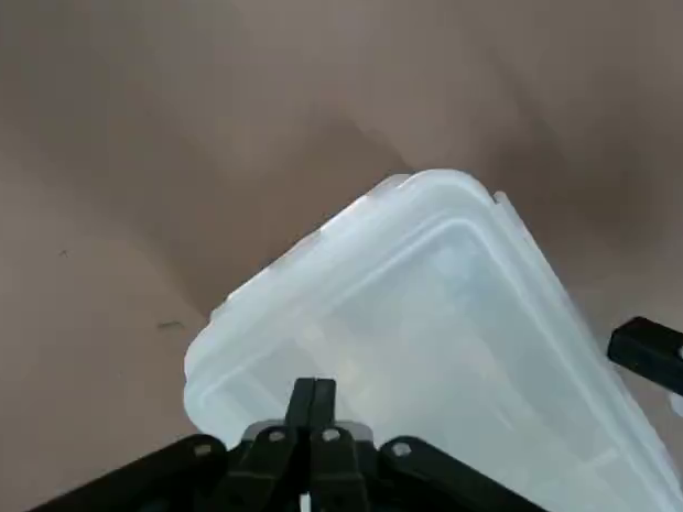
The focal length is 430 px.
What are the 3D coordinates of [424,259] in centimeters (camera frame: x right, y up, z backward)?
(5.2, -0.2, -27.0)

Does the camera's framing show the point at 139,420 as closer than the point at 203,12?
No

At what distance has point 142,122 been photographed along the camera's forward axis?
26.7 cm

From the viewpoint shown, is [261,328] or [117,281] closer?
[261,328]

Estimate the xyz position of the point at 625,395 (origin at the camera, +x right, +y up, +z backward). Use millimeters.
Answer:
(129, -64, -192)

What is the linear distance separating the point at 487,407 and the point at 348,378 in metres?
0.104

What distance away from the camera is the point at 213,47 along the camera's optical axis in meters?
0.256

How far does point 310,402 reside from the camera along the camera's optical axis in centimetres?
13.1

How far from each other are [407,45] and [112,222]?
21.9cm

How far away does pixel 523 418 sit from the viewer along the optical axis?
30.4 cm

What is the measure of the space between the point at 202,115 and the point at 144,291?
126mm

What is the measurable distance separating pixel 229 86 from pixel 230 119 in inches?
0.76

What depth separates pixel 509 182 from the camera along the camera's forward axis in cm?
27.4

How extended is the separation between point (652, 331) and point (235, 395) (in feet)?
0.646

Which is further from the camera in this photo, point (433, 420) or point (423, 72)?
point (433, 420)

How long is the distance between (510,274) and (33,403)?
352mm

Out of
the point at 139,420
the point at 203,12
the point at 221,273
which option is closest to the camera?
the point at 203,12

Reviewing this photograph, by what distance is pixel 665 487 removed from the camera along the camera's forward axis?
0.209 metres

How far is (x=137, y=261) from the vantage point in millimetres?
290

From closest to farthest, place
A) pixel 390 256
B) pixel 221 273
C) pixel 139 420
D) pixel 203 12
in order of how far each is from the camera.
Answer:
pixel 390 256 → pixel 203 12 → pixel 221 273 → pixel 139 420

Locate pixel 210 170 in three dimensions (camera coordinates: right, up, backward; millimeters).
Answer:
(-84, 55, -274)

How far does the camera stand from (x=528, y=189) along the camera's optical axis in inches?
10.81

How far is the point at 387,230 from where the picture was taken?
0.160 metres
